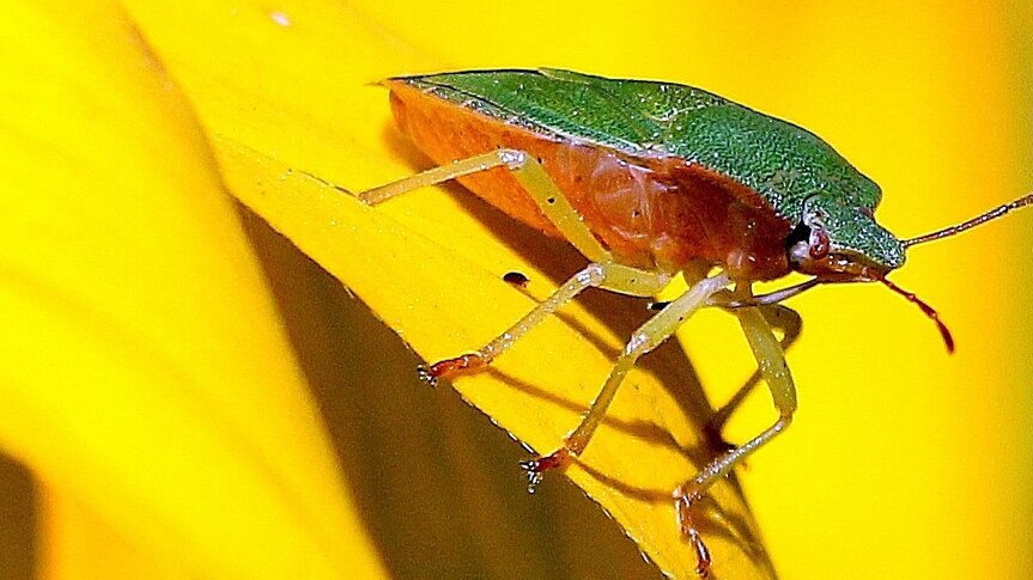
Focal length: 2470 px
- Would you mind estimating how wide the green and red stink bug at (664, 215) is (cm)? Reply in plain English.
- The real width of the green and red stink bug at (664, 215) is roughly 0.9 centimetres.
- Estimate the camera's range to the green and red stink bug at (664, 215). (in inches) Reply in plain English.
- The camera sees the green and red stink bug at (664, 215) at a depth of 2.1 inches.
